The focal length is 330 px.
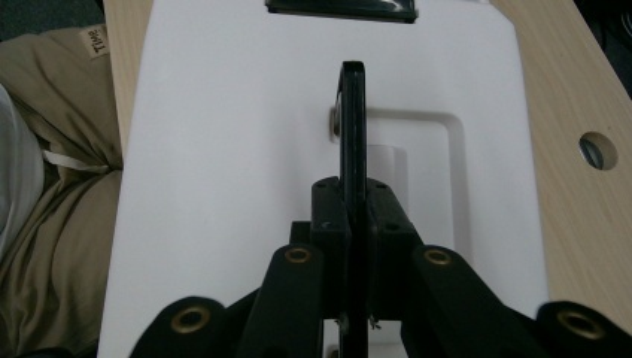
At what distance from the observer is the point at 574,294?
1.069 feet

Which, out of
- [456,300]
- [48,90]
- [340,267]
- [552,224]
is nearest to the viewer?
[456,300]

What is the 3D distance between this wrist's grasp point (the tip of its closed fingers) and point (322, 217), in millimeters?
27

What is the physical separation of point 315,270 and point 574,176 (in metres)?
0.419

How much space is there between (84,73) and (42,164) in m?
0.128

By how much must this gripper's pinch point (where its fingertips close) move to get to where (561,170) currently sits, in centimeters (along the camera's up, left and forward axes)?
(1.6, -27.1, 25.3)

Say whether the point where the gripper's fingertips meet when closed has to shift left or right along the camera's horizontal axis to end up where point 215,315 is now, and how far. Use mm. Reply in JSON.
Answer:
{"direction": "left", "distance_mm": 27}

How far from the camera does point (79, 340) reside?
1.210 ft

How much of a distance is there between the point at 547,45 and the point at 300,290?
510mm

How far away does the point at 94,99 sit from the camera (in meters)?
0.424

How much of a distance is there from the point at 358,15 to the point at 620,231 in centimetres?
40.1

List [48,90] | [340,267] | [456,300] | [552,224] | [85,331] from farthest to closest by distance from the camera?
[48,90] > [85,331] > [552,224] > [340,267] > [456,300]

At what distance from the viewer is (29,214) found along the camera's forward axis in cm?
36.5

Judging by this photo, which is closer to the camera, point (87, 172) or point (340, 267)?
point (340, 267)

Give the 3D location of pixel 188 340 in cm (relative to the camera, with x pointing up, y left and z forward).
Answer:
(-2.7, 2.1, 5.3)

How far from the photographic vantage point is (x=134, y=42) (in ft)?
1.155

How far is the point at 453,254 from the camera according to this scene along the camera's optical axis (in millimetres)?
74

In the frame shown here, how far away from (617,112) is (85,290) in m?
0.665

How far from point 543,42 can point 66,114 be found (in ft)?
2.056

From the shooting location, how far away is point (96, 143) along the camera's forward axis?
43.4cm

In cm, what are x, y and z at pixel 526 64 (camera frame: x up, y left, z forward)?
(14.4, -26.7, 40.6)

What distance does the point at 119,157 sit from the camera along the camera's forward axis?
17.71 inches

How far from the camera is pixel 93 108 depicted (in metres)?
0.425

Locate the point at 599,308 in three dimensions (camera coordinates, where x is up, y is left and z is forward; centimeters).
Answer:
(-13.0, -28.7, 32.5)

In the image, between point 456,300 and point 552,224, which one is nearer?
point 456,300

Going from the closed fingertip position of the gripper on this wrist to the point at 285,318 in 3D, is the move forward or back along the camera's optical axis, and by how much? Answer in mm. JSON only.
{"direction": "back", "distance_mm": 57}

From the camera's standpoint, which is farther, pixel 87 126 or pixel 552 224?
pixel 87 126
